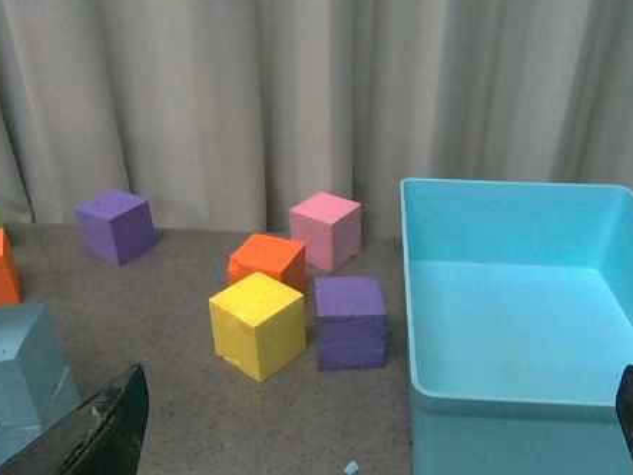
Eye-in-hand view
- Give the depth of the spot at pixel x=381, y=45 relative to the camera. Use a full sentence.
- Looking through the camera, the spot at pixel x=381, y=45 is about 25.8 inches away.
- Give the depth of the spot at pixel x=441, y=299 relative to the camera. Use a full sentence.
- Looking through the camera, the spot at pixel x=441, y=299 is about 23.3 inches away.
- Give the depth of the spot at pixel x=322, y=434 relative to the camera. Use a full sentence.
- Looking through the camera, the spot at pixel x=322, y=434 is about 17.3 inches away.
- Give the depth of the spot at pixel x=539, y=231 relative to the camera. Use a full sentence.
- Looking through the camera, the spot at pixel x=539, y=231 is about 24.9 inches away.
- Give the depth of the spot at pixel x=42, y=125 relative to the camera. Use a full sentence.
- Looking through the camera, the spot at pixel x=42, y=125 is about 26.1 inches away.
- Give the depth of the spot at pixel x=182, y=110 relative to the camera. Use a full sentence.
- Looking through the camera, the spot at pixel x=182, y=110 is about 26.3 inches away.
